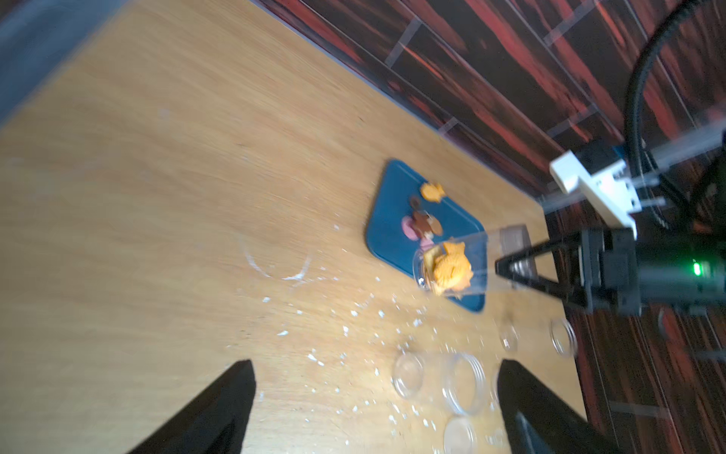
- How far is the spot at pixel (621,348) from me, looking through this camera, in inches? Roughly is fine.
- 25 in
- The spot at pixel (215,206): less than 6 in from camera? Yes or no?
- no
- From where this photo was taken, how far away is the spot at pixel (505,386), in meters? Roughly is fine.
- 0.09 m
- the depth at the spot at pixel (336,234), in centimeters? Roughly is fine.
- 41 cm
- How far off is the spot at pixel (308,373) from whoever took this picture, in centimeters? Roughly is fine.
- 33 cm
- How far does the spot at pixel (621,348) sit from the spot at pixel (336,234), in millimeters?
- 782 mm
